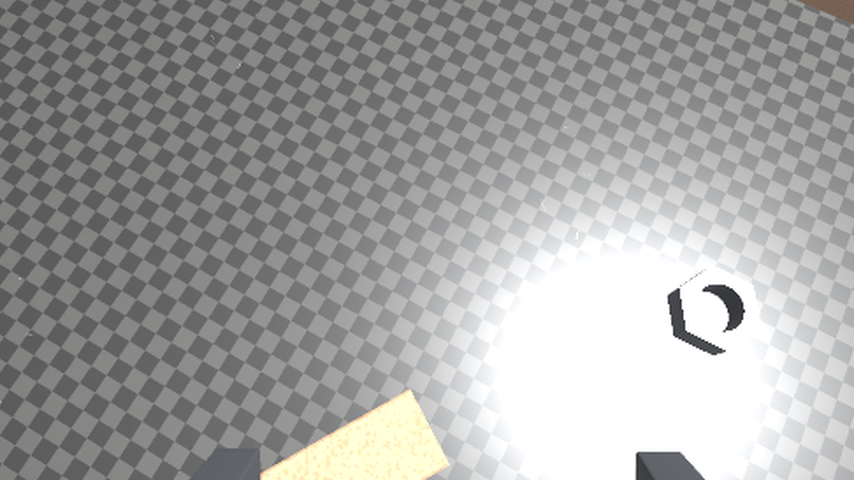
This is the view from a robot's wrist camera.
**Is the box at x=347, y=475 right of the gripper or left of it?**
To line up with the box at x=347, y=475, the gripper must shift left.

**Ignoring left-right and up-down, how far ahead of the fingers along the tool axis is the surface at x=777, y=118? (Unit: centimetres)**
Depth-wise, along the approach, the surface at x=777, y=118 lies in front of the fingers by 22.0 cm.

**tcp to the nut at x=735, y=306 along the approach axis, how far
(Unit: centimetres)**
Moving straight along its axis, the tool tip reaches the level of the nut at x=735, y=306 after 17.3 cm.

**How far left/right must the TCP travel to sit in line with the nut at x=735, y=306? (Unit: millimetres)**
The left/right displacement of the nut at x=735, y=306 relative to the tool tip is 128 mm to the right.

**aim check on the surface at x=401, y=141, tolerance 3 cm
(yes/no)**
No.

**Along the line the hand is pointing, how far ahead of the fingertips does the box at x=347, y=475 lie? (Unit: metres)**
The gripper's remaining advance to be level with the box at x=347, y=475 is 0.081 m.

